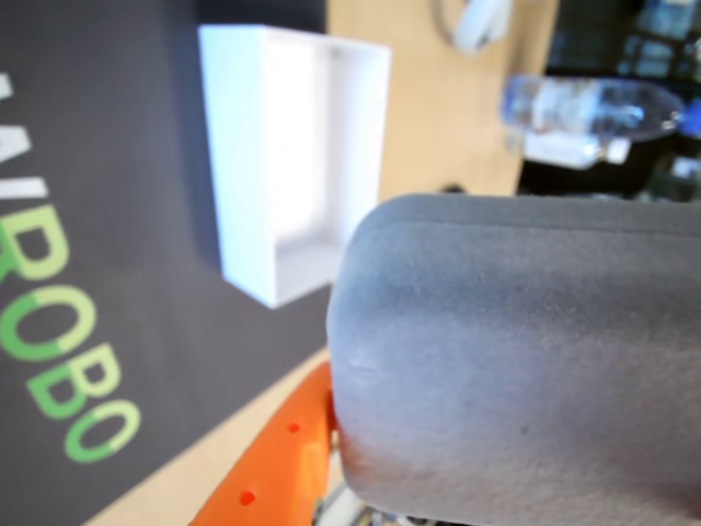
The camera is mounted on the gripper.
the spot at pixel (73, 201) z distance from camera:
184 millimeters
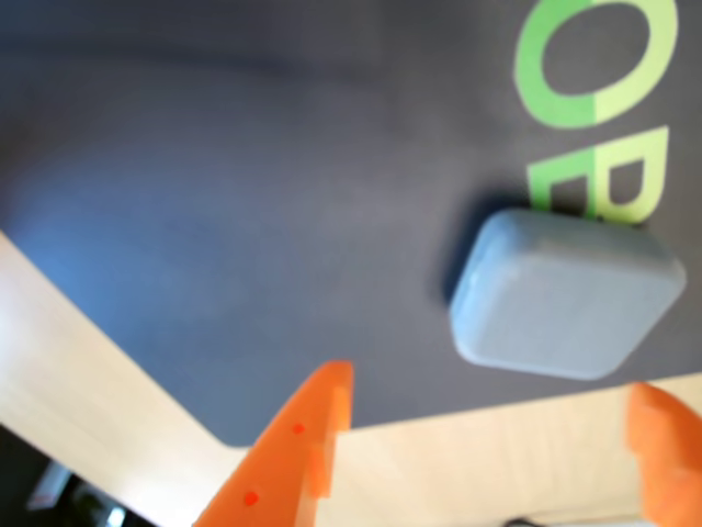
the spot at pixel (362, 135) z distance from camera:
95 millimeters
